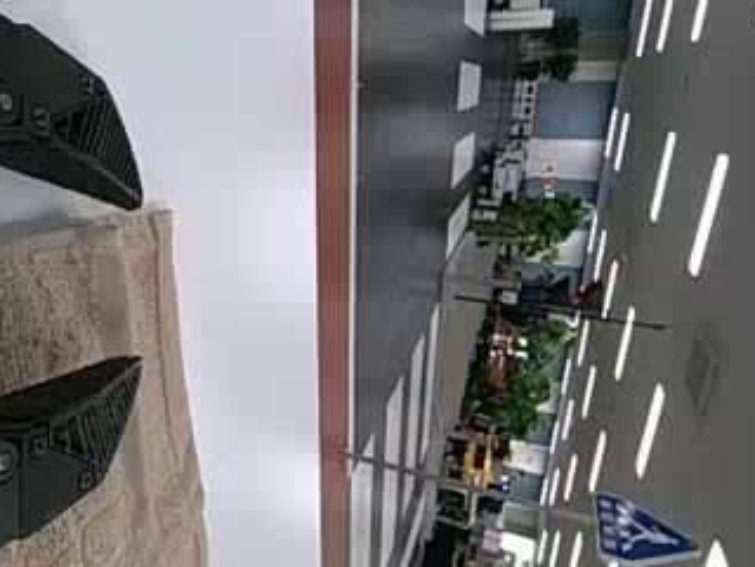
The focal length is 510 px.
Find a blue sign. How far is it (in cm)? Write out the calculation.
Position in the image: (638, 535)
Endpoints: (598, 530), (680, 530)
Apparent size = 680 - 598 = 82 px
Physical size ≈ 41.8 cm
Distance = focal length * physical size / apparent size = 510 * 41.8 / 82 = 260.0 cm
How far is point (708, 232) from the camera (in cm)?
513.8
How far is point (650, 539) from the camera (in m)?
2.697
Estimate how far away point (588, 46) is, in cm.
1276.6
